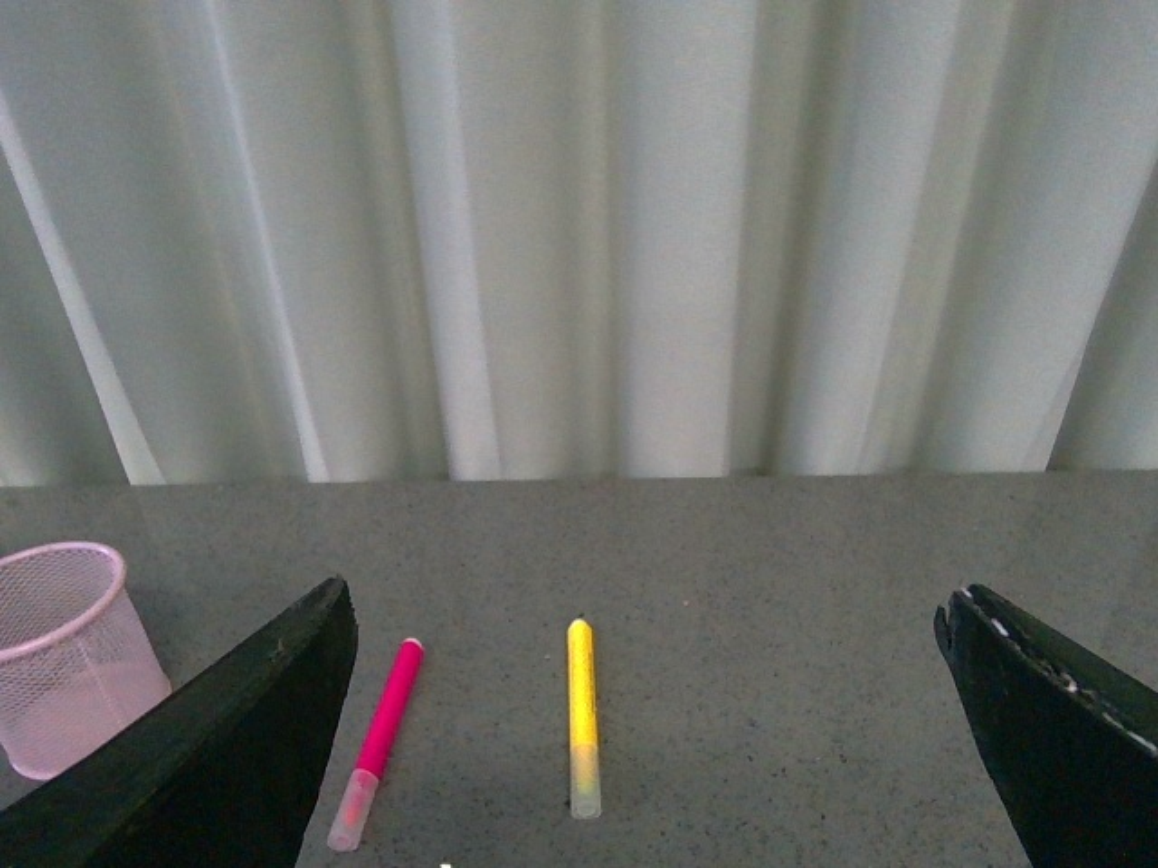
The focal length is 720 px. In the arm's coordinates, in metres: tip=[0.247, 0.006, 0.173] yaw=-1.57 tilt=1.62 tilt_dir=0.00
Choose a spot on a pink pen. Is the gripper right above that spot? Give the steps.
Pink pen: pixel (344, 839)
Where the gripper would land: below the picture
Gap right in the picture ≈ -0.130 m
Gap up in the picture ≈ 0.143 m
Picture right, in the arm's axes = (cos(yaw), sin(yaw)) = (cos(-1.57), sin(-1.57)) = (0.001, -1.000)
Picture up, in the arm's axes = (-sin(yaw), cos(yaw)) = (1.000, 0.001)
Move = gap right × picture right + gap up × picture up = -0.130 × (0.001, -1.000) + 0.143 × (1.000, 0.001) = (0.143, 0.130) m
New position = tip + move = (0.247, 0.006) + (0.143, 0.130) = (0.390, 0.136) m
Distance to move = √(0.143² + 0.130²) = 0.193 m
Lined up (within 0.02 m)? 0.193 ≥ 0.02, so no
